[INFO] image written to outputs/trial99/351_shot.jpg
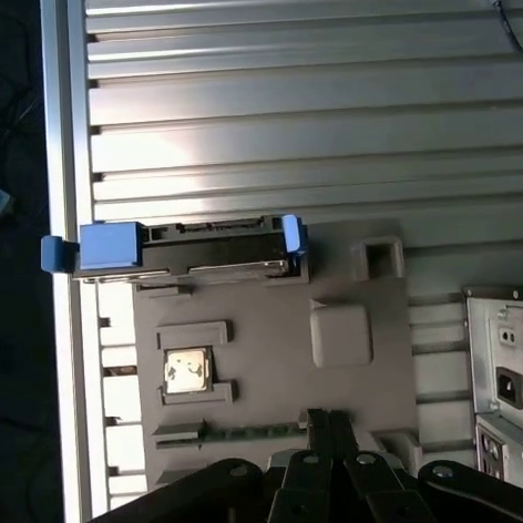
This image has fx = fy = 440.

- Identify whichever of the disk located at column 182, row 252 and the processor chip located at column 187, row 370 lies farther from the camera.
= processor chip
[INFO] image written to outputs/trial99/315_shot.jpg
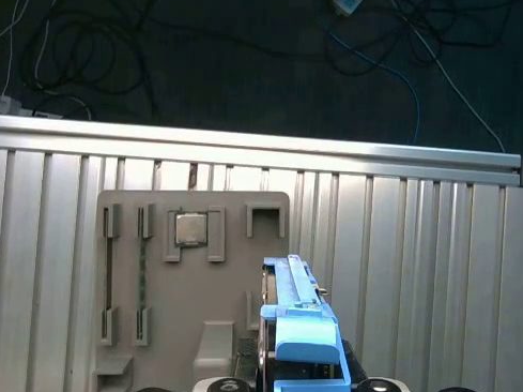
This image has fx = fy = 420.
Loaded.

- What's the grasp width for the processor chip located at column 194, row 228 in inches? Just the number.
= 1.3
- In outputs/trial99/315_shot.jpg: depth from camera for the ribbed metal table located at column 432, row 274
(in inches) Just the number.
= 19.1
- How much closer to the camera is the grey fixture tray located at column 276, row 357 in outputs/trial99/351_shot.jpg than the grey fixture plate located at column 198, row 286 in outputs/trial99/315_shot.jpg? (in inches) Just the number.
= 4.4
